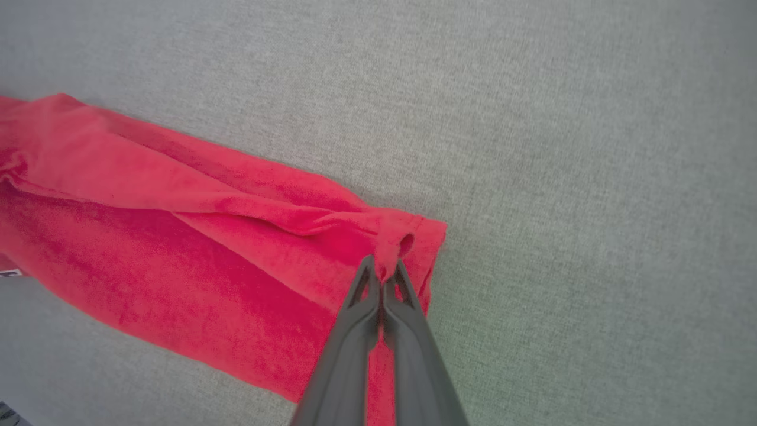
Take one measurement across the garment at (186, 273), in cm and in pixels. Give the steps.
Real size ≈ 11.9 cm
Edges: (159, 344), (234, 150)
Size in pixels = √((234 - 159)² + (344 - 150)²) = 208 px
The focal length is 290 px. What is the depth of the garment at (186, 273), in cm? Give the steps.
Distance from the camera = focal length · real size / size in pixels = 290 · 11.9 / 208 = 16.6 cm
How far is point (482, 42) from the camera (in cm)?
18.4
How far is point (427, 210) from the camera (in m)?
0.160
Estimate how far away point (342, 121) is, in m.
0.180
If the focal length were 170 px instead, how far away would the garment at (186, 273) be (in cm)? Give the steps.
Distance from the camera = focal length · real size / size in pixels = 170 · 11.9 / 208 = 9.7 cm
